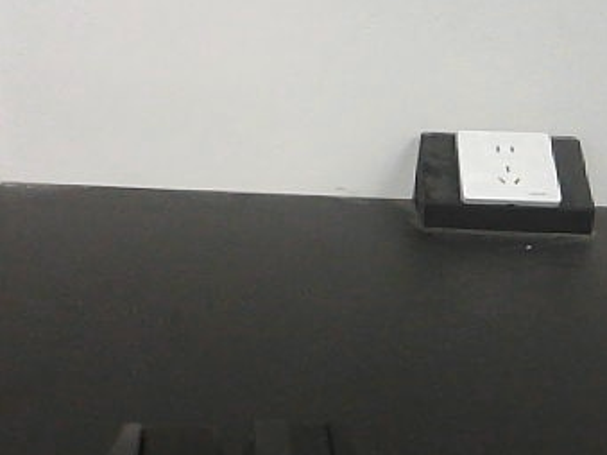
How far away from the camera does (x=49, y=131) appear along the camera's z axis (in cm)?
83.6

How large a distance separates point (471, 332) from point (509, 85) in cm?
32.4

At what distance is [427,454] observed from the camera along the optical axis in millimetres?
450

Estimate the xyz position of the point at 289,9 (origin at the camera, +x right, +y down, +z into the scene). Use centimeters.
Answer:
(-1.3, -19.6, 80.1)

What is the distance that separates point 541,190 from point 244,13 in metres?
0.31

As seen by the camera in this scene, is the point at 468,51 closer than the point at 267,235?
No

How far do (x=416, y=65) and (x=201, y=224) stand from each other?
247 mm

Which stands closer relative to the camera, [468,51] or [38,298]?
[38,298]

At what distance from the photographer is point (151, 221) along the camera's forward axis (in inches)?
30.12

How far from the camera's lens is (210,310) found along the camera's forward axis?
1.957ft

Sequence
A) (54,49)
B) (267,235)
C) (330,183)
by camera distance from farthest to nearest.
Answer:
(330,183) > (54,49) > (267,235)

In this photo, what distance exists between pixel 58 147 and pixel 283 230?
24.8 cm

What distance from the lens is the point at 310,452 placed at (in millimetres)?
108

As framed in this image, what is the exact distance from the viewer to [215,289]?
0.63m

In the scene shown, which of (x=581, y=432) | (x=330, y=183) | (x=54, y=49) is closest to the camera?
(x=581, y=432)

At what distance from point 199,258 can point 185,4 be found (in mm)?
252

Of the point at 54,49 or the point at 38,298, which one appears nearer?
the point at 38,298

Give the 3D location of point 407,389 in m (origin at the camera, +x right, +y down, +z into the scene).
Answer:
(0.060, 0.094, 0.512)

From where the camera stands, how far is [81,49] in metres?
0.81

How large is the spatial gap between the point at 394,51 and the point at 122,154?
0.28 meters

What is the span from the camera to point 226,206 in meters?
0.81

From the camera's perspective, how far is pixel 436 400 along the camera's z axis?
1.649 ft

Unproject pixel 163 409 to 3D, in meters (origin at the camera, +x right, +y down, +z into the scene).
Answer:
(-0.075, 0.099, 0.473)
